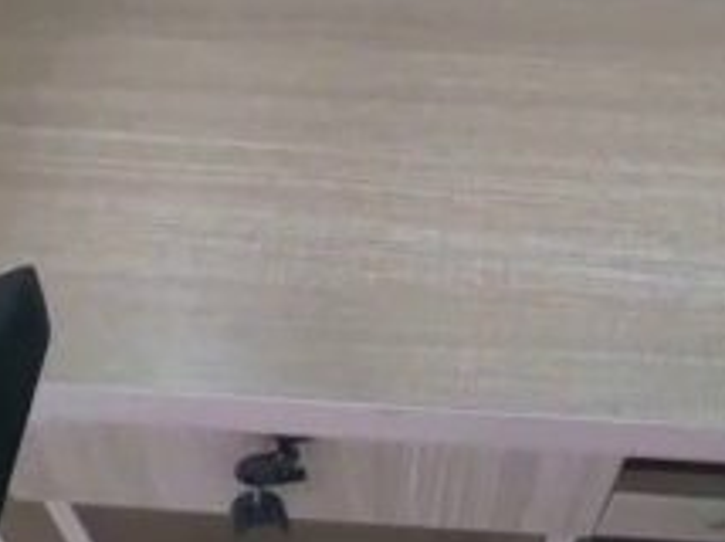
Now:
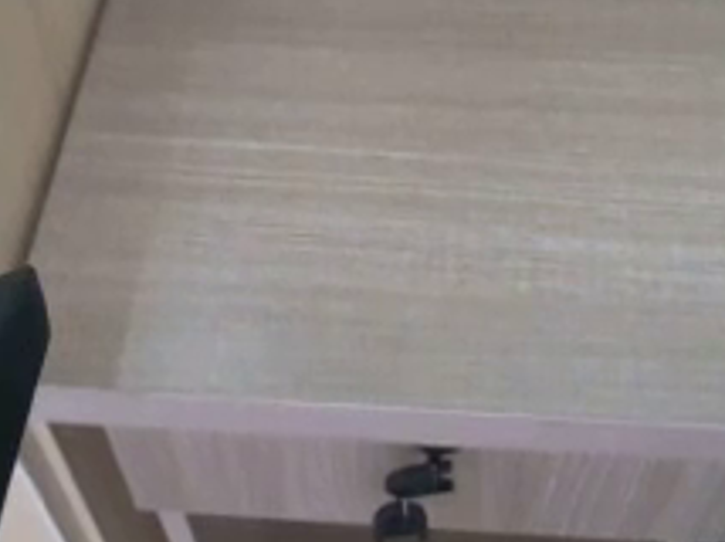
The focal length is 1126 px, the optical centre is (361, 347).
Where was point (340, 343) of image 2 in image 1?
[184, 332]
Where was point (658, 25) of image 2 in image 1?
[533, 18]
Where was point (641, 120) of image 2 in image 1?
[507, 112]
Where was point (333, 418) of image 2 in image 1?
[173, 406]
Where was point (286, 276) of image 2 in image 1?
[136, 265]
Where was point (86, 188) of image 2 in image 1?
out of view
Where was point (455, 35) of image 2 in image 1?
[328, 28]
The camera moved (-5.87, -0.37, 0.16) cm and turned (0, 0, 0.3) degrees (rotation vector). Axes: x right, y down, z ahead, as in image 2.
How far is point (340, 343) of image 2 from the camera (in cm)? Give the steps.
Match in image 1: (184, 332)
Lens distortion: small
Without the rotation = (184, 332) rotated by (0, 0, -0.3) degrees = (184, 333)
Disparity in x = 184 - 340 = -156 px
Pixels from centre = 184 - 361 = -177 px
Depth = (focal length * move right - pixels from centre * move ahead) / disparity = (1126 * (-5.87) - (-177) * 0.16) / (-156) = (-6609.62 - (-28.32)) / (-156) = -6581.3 / (-156) = 42.2 cm
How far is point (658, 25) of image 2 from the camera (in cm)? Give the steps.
Match in image 1: (533, 18)
Lens distortion: small
Without the rotation = (533, 18) rotated by (0, 0, -0.3) degrees = (531, 17)
Disparity in x = 531 - 658 = -127 px
Pixels from centre = 531 - 361 = 170 px
Depth = (focal length * move right - pixels from centre * move ahead) / disparity = (1126 * (-5.87) - 170 * 0.16) / (-127) = (-6609.62 - 27.2) / (-127) = -6636.82 / (-127) = 52.3 cm
